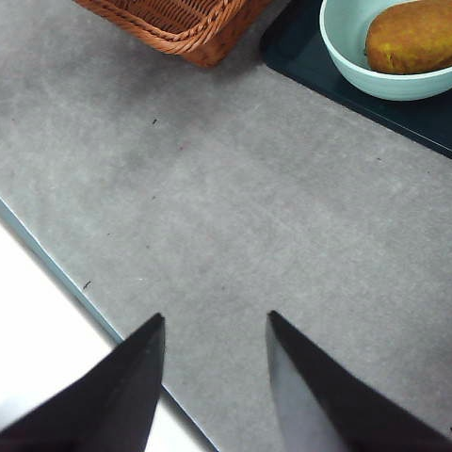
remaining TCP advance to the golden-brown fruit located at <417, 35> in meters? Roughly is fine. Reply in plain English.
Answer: About 0.20 m, forward only.
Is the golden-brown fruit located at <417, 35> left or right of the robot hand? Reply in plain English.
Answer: Right, that's it.
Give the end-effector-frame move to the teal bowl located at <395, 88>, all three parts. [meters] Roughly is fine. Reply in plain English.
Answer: 0.12 m to the right, 0.06 m up and 0.18 m forward, gripper frame.
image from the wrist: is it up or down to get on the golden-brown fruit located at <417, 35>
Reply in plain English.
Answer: That's a move up.
